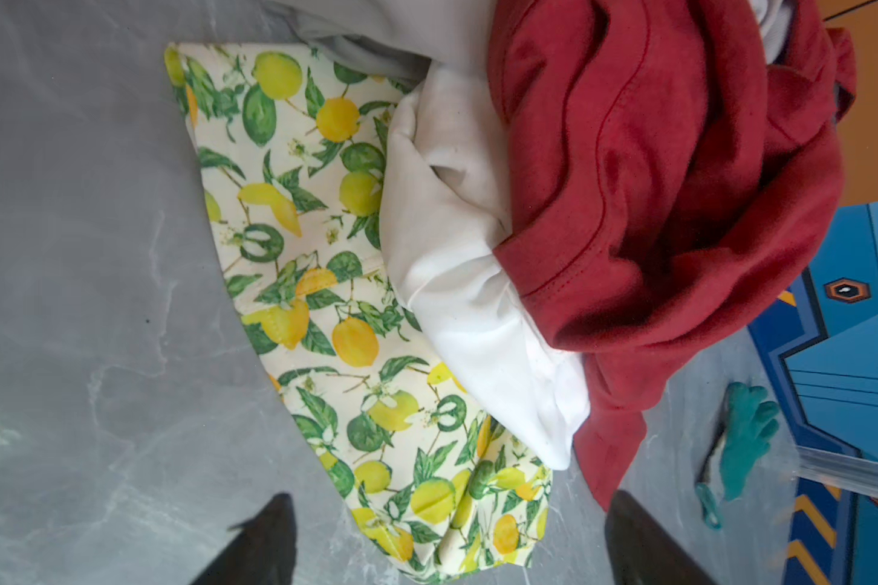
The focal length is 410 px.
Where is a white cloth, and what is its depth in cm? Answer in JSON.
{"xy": [445, 216], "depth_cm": 16.5}
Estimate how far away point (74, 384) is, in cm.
15.3
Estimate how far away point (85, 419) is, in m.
0.155
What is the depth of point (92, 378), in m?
0.156
